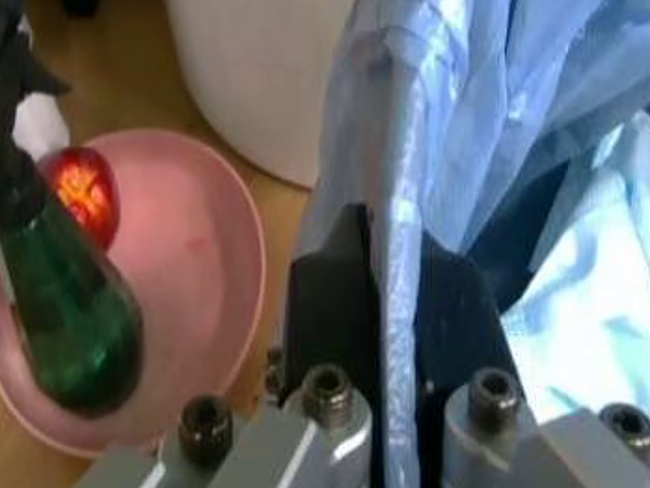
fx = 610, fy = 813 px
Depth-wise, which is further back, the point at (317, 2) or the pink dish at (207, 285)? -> pink dish at (207, 285)
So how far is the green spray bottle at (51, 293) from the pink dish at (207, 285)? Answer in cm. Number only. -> 15.0
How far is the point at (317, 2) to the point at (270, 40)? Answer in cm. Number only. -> 5.2
